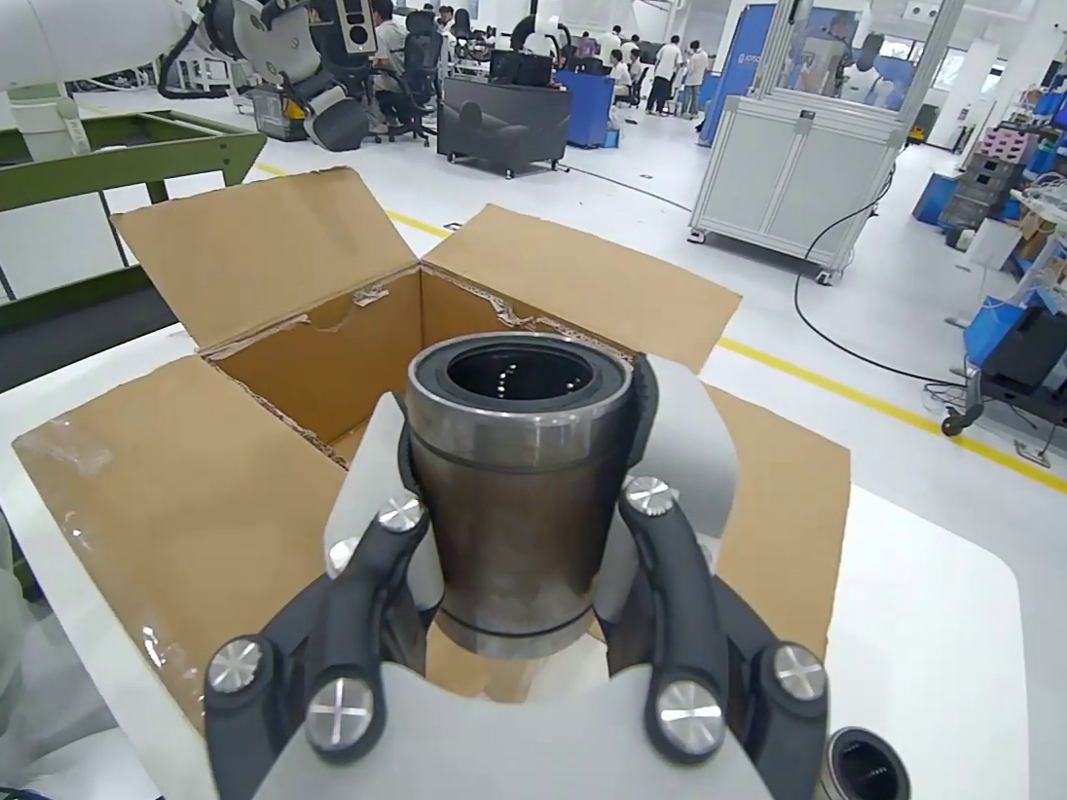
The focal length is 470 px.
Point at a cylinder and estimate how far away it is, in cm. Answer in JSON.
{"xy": [519, 423], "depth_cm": 8.3}
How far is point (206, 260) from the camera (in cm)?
35.5
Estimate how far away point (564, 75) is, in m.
4.050
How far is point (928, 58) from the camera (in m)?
1.942
